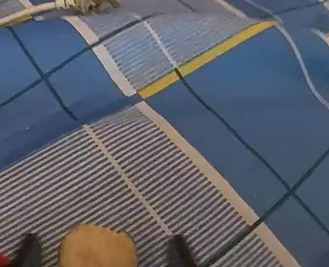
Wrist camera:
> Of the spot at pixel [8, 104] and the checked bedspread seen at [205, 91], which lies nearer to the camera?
The nearer to the camera, of the spot at pixel [8, 104] and the checked bedspread seen at [205, 91], is the spot at pixel [8, 104].
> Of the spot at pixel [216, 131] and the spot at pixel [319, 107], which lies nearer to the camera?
The nearer to the camera, of the spot at pixel [216, 131] and the spot at pixel [319, 107], is the spot at pixel [216, 131].
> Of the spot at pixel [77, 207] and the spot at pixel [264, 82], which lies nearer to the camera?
The nearer to the camera, of the spot at pixel [77, 207] and the spot at pixel [264, 82], is the spot at pixel [77, 207].
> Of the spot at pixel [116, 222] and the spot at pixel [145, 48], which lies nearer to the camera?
The nearer to the camera, of the spot at pixel [116, 222] and the spot at pixel [145, 48], is the spot at pixel [116, 222].
